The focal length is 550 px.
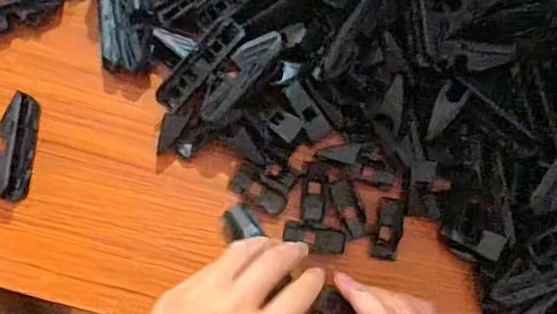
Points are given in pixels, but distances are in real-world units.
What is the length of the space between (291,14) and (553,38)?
0.170 metres

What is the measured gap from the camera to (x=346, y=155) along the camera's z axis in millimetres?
376

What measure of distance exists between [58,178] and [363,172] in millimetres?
208

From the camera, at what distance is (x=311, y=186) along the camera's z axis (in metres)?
0.377

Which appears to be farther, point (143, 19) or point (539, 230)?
point (143, 19)

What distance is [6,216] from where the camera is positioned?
37.0 centimetres

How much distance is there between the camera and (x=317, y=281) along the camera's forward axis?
323mm

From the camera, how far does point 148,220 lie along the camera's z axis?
373 mm

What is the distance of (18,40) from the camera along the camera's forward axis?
0.395 metres

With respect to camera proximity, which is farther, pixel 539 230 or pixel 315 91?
pixel 315 91

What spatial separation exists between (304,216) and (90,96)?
174 millimetres

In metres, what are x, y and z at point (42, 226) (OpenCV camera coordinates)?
(-0.159, 0.047, 0.372)

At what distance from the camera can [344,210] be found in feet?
1.225

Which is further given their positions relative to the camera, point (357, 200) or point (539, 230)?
point (357, 200)

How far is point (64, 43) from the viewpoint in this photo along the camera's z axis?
400 mm

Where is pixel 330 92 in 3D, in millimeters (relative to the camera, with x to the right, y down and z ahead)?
(35, -43, 371)

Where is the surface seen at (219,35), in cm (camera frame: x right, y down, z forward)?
(-3.9, -8.1, 36.9)

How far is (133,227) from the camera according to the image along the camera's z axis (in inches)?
14.66

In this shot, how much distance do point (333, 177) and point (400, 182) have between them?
4.5 centimetres

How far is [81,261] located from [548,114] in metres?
0.317

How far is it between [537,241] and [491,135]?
7.2cm
